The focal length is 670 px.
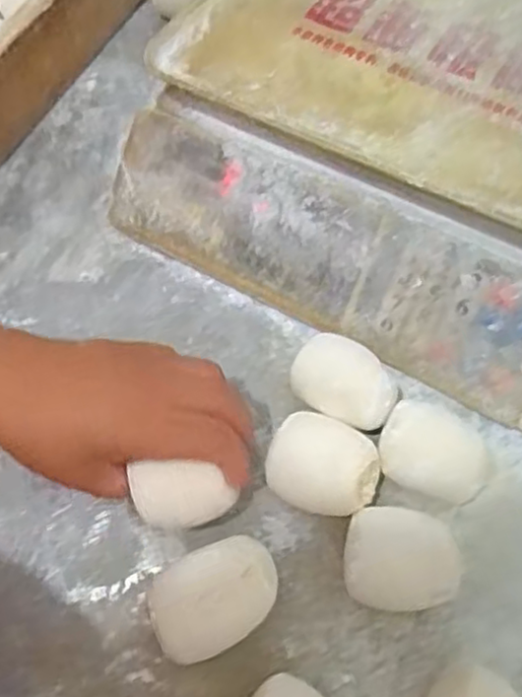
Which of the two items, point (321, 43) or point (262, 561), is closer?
point (262, 561)

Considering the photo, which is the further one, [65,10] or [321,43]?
[65,10]

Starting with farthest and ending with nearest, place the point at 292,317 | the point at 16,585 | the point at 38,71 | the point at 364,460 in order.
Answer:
the point at 38,71 > the point at 292,317 > the point at 16,585 > the point at 364,460

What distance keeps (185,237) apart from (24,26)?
0.711 ft

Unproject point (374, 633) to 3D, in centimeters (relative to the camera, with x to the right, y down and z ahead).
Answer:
(6.3, 15.3, 38.2)

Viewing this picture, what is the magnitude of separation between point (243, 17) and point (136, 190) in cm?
14.9

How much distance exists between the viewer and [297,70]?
1.442ft

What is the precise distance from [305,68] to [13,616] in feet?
1.24

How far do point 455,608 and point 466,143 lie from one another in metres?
0.27

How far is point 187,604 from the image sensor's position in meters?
0.36

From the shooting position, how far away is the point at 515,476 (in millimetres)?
410

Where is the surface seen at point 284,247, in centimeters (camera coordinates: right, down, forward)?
(1.6, -6.8, 44.6)

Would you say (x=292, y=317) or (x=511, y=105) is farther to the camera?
(x=292, y=317)

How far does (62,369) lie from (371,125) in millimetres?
234

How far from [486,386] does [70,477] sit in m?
0.24

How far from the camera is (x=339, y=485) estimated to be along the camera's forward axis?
37.5 cm

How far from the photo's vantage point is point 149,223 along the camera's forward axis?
485 millimetres

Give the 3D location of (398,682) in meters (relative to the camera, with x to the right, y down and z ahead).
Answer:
(0.074, 0.174, 0.372)

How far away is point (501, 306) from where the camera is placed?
1.291ft

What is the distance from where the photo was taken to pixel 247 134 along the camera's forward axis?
44.8 centimetres

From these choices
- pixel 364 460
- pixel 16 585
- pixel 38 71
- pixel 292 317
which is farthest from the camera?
pixel 38 71

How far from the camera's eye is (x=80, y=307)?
48.9 cm

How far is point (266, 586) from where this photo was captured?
0.37m
